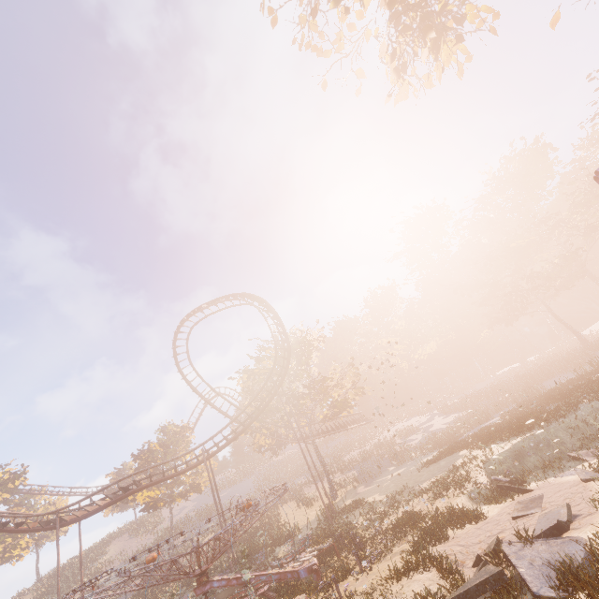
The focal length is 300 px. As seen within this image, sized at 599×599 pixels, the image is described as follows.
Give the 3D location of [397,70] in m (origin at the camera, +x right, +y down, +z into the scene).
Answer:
(5.96, -13.96, 18.27)

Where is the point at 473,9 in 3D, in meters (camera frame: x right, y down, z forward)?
(9.84, -16.41, 16.97)

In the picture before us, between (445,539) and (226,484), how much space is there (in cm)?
6880

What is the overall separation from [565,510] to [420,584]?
15.5ft

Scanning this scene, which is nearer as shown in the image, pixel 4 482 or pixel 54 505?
pixel 4 482

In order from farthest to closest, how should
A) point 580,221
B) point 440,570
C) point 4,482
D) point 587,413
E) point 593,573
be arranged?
point 580,221
point 4,482
point 587,413
point 440,570
point 593,573

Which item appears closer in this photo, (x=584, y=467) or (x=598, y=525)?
(x=598, y=525)

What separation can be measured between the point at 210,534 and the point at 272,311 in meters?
34.5

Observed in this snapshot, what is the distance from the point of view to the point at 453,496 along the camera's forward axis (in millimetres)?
14539

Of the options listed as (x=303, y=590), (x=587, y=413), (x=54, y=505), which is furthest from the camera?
(x=54, y=505)

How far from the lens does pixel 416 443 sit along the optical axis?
39.7 metres

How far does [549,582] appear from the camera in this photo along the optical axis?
6.26 m

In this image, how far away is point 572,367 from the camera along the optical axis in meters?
37.2

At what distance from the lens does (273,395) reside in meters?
27.0

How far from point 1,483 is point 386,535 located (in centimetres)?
5708

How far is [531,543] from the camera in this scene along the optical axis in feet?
25.0

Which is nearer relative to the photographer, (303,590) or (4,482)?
(303,590)

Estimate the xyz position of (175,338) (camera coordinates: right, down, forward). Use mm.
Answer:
(-13159, 4122, 31781)

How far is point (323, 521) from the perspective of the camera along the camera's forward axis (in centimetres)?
2336

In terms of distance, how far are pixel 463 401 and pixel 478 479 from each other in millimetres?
36818

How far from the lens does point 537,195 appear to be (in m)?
56.5

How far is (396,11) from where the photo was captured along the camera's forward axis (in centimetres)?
1681

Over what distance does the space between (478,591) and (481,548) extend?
134 inches
